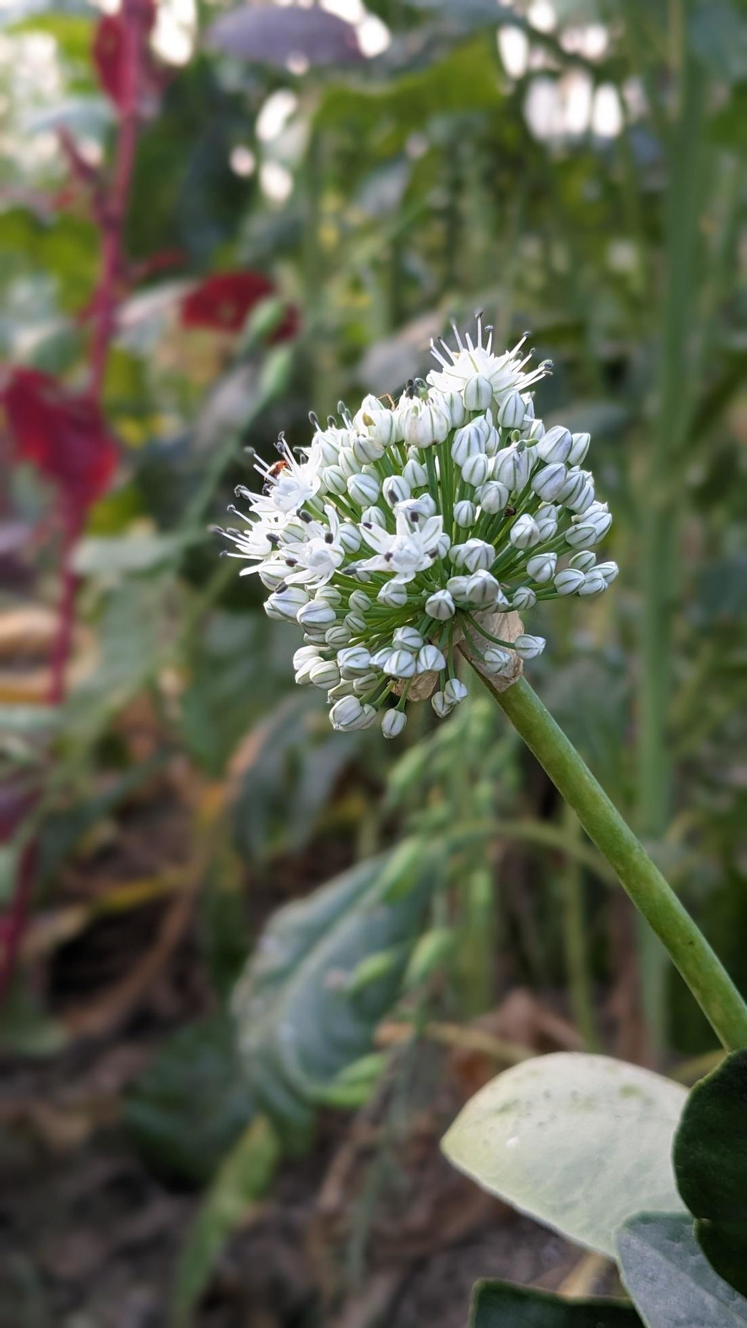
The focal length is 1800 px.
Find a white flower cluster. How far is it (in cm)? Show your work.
Location: (423, 532)
Opposite edges: (296, 660), (547, 369)
Size in pixels = √((547 − 296)² + (660 − 369)²) = 384 px
Actual size ≈ 7.0 cm
Depth = focal length × actual size / size in pixels = 1800 × 7.0 / 384 = 32.8 cm
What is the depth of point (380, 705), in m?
0.330
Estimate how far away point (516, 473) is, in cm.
32.4
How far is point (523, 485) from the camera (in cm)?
32.5
